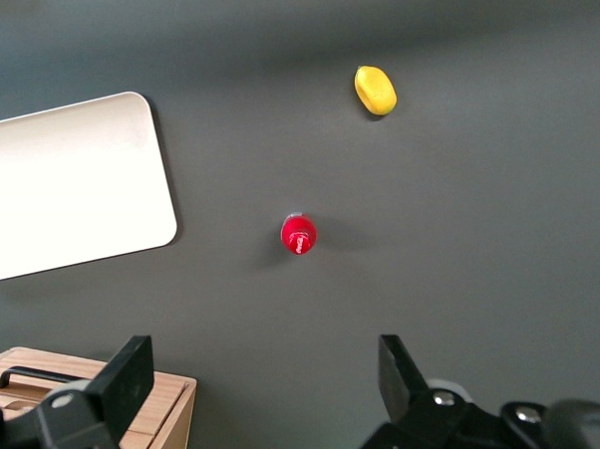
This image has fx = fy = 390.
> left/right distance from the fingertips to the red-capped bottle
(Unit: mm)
23 mm right, more or less.
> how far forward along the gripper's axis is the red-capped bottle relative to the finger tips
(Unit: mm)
I'd say 341 mm.
